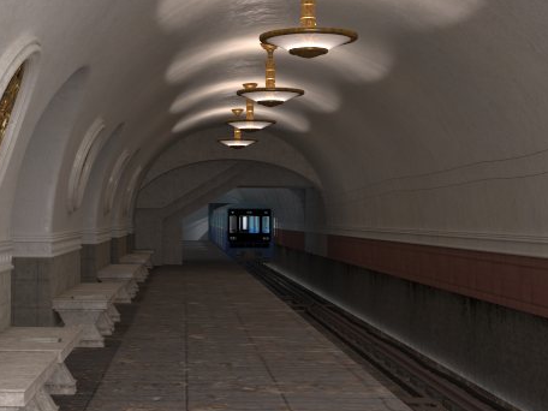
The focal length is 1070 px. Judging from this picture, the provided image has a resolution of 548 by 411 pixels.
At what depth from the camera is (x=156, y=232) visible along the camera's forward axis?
31565mm

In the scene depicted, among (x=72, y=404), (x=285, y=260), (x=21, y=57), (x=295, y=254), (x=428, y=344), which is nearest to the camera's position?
(x=21, y=57)

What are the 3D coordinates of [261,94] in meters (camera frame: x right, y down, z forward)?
(-0.18, -1.61, 15.49)

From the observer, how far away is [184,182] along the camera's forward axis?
30914 mm

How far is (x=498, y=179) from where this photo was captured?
1413 cm

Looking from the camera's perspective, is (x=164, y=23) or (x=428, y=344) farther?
(x=428, y=344)

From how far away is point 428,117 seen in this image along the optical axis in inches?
626

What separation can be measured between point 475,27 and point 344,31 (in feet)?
5.35

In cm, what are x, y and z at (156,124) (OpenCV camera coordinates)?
(-232, -161, 2104)

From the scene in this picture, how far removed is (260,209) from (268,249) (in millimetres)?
1779

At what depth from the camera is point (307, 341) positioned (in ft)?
40.7

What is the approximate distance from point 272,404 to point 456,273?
8965 millimetres

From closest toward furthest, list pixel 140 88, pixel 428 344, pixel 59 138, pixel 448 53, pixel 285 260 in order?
pixel 59 138, pixel 448 53, pixel 140 88, pixel 428 344, pixel 285 260

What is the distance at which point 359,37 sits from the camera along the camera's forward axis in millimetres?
14383

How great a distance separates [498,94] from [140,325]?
537 cm

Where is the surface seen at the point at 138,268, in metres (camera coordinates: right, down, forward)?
(-2.51, 1.18, 19.76)

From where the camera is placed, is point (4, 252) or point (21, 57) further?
point (4, 252)

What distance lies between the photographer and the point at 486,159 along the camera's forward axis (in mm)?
14358

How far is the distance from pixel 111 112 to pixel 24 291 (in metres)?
3.28

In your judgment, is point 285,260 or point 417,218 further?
point 285,260

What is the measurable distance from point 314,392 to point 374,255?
49.1ft

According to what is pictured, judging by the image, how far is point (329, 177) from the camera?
28281mm

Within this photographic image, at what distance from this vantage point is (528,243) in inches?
522
